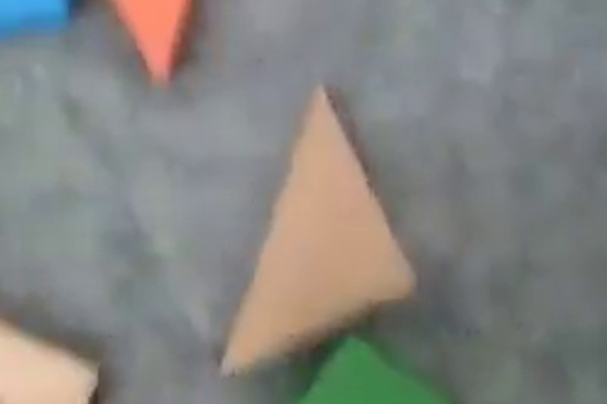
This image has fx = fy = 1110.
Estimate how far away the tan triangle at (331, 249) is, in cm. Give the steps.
Real size: about 2.6 cm
Edge pixels: (267, 228), (416, 278)
Size in pixels = sqrt((416 - 267)^2 + (278 - 228)^2) = 157 px
Depth = focal length * real size / size in pixels = 1110 * 2.6 / 157 = 18.4 cm
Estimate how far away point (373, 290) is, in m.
0.18
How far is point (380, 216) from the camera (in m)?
0.18
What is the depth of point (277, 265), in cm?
18.5
